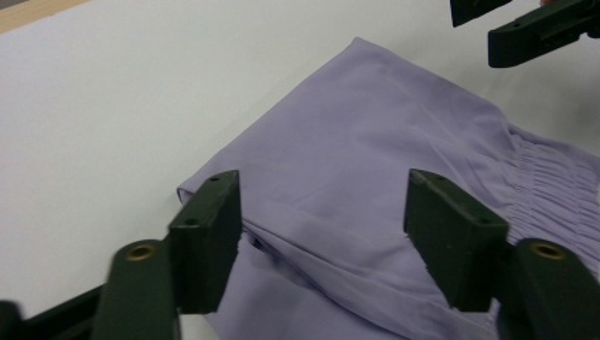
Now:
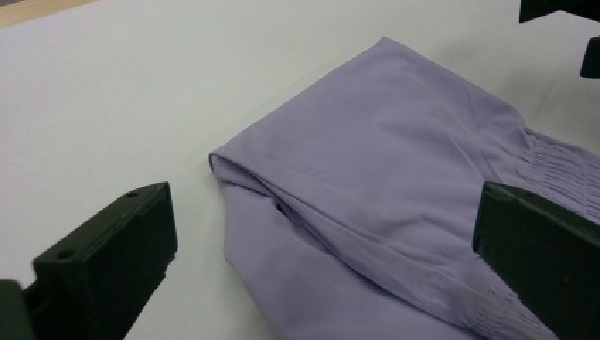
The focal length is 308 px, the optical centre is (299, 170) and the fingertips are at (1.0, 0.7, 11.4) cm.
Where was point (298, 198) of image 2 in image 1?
[275, 233]
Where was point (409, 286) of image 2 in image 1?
[402, 320]
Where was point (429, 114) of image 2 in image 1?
[409, 121]
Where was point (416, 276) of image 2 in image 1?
[408, 309]
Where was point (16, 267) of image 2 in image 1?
out of view
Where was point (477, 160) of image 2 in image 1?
[463, 170]
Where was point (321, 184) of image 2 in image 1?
[300, 214]
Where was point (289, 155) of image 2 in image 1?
[263, 182]
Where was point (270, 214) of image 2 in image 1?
[247, 255]
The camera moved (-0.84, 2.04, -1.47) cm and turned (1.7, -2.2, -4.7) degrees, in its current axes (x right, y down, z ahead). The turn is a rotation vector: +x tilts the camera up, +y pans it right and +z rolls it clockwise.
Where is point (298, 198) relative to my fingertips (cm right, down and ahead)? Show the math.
In image 1: (275, 233)
Lens distortion: small
Corrected for the turn = (275, 233) rotated by (-1.7, 2.2, 4.7) degrees = (281, 241)
Disparity in y = 241 − 198 = 43 px
Pixels from centre = 241 − 170 = 71 px
Depth = (focal length × move down − pixels from centre × move ahead) ÷ disparity = (308 × 2.04 − 71 × (-1.47)) ÷ 43 = (628.32 − (-104.37)) ÷ 43 = 732.69 ÷ 43 = 17.0 cm
Right of the camera = (x − centre x) × depth ÷ focal length = (298 − 299) × 17.0 ÷ 308 = -0.1 cm
Down from the camera = (y − centre y) × depth ÷ focal length = (198 − 170) × 17.0 ÷ 308 = 1.5 cm
From the fingertips = (right, down, depth) − fingertips = (-0.1, 1.5, 17.0) − (1.0, 0.7, 11.4) = (-1.1, 0.8, 5.6) cm
Between the fingers? no
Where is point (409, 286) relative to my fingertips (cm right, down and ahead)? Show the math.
In image 1: (402, 320)
Lens distortion: small
Corrected for the turn = (402, 320) rotated by (-1.7, 2.2, 4.7) degrees = (404, 342)
Disparity in y = 342 − 286 = 56 px
Pixels from centre = 342 − 170 = 172 px
Depth = (focal length × move down − pixels from centre × move ahead) ÷ disparity = (308 × 2.04 − 172 × (-1.47)) ÷ 56 = (628.32 − (-252.84)) ÷ 56 = 881.16 ÷ 56 = 15.7 cm
Right of the camera = (x − centre x) × depth ÷ focal length = (409 − 299) × 15.7 ÷ 308 = 5.6 cm
Down from the camera = (y − centre y) × depth ÷ focal length = (286 − 170) × 15.7 ÷ 308 = 5.9 cm
From the fingertips = (right, down, depth) − fingertips = (5.6, 5.9, 15.7) − (1.0, 0.7, 11.4) = (4.6, 5.2, 4.3) cm
Between the fingers? no
